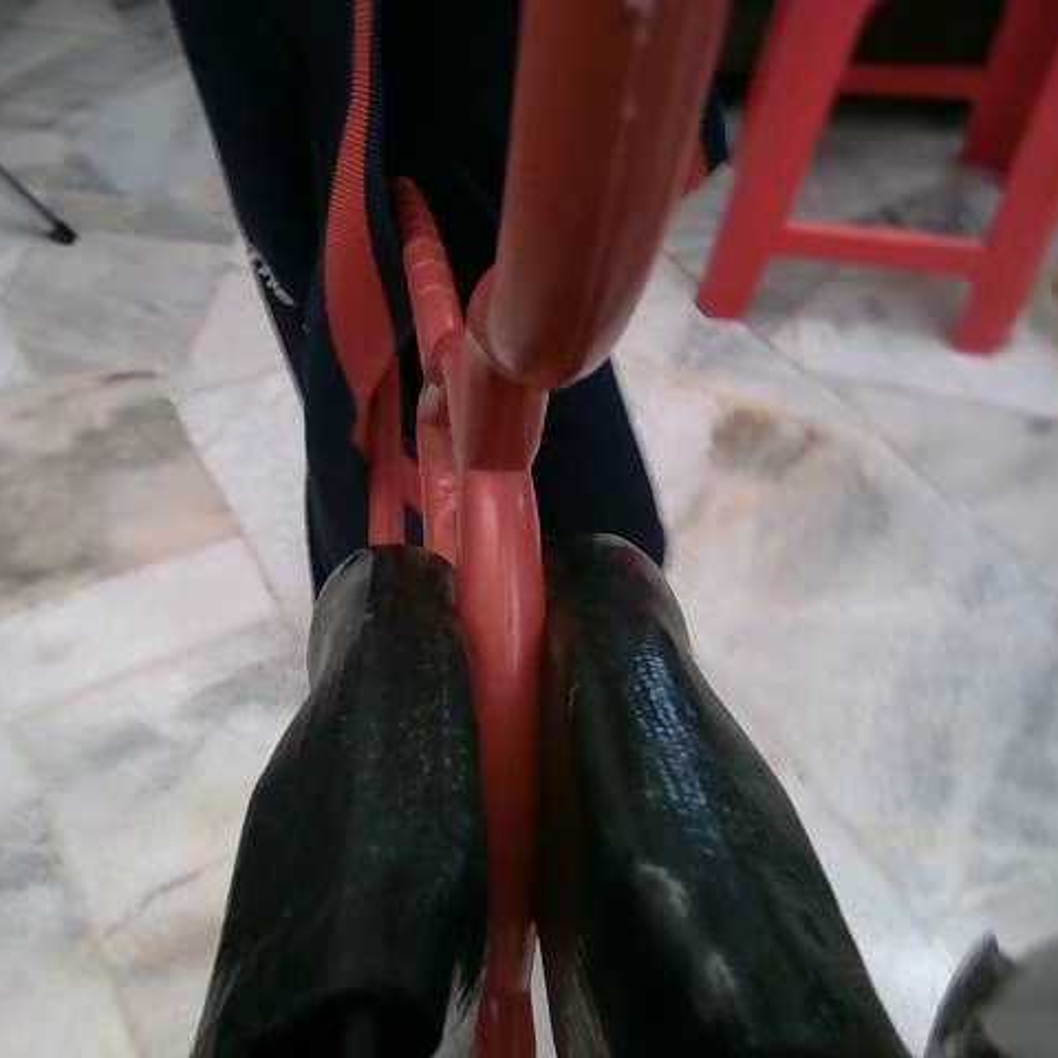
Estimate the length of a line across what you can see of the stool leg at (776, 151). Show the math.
Physical size: about 7.3 cm
Edge pixels: (746, 139), (809, 165)
Apparent size = sqrt((809 - 746)^2 + (165 - 139)^2) = 68 px
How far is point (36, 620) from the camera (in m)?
0.981
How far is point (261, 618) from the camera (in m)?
0.954
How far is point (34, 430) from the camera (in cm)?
113.2
